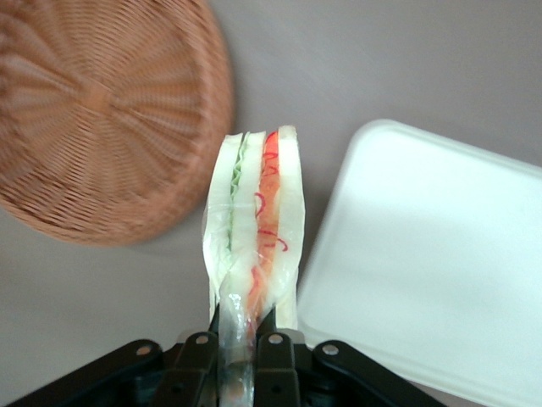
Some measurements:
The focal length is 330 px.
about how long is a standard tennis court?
about 23.8 metres, or 78 feet
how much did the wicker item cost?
i can't tell its price from the photo.
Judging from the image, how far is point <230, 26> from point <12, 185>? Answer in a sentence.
Between point <230, 26> and point <12, 185>, the distance is 28.0 cm.
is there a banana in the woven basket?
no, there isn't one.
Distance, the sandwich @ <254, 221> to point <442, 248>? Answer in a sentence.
distance from the sandwich @ <254, 221> to point <442, 248> is roughly 28.0 cm
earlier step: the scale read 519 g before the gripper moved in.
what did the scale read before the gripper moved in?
it read 519 g.
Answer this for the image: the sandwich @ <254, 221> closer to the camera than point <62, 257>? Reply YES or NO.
YES
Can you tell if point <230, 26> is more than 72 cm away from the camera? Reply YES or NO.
NO
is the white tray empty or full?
the part of the white tray in view looks empty.
